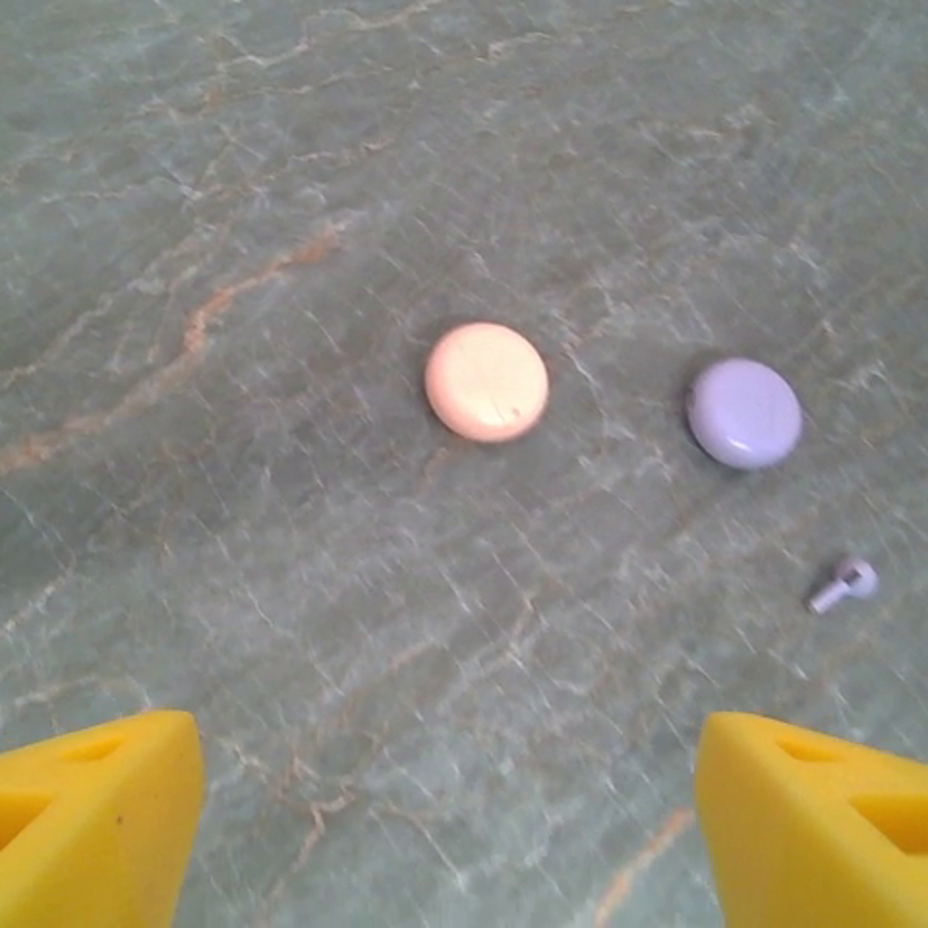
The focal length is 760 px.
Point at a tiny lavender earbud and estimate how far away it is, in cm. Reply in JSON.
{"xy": [857, 580], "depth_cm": 31.3}
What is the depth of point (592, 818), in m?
0.272
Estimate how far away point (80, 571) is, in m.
0.262
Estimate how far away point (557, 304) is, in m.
0.341
